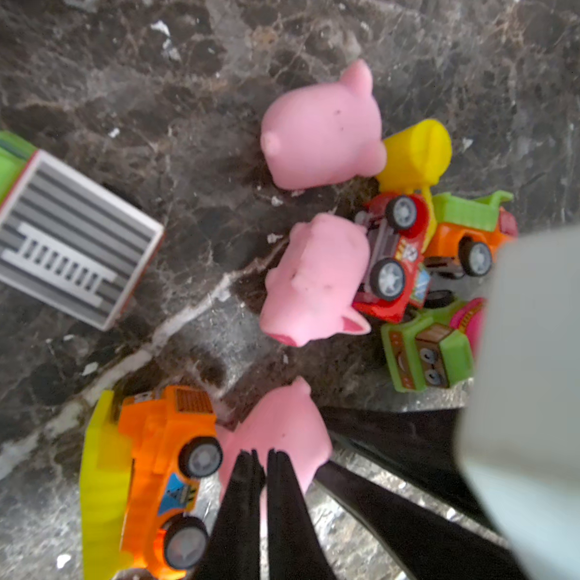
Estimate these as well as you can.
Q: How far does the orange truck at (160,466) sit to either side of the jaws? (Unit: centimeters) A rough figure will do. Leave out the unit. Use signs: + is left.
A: 3
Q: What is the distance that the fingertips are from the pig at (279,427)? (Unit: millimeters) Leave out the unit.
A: 19
